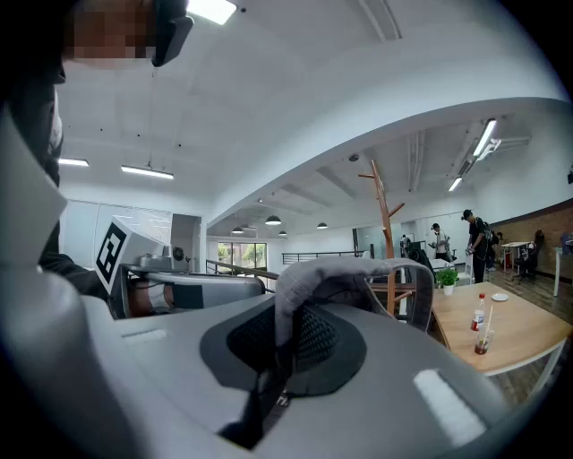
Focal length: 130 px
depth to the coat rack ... 0.55 metres
